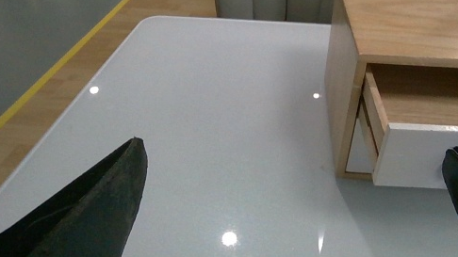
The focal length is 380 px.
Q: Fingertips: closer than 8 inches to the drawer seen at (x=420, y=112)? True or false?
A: false
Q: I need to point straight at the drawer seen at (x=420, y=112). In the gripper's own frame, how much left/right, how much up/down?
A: 7.3 inches right / 7.6 inches down
